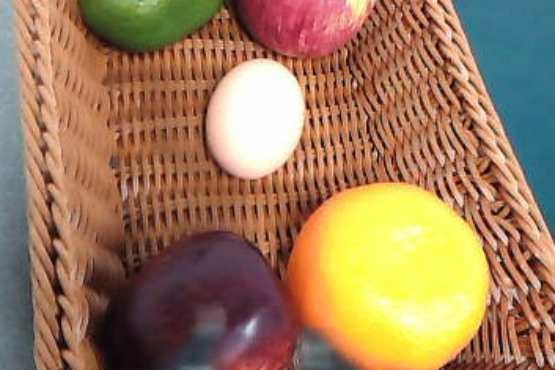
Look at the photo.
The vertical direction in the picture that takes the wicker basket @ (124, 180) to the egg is up.
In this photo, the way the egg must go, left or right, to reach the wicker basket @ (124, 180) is left.
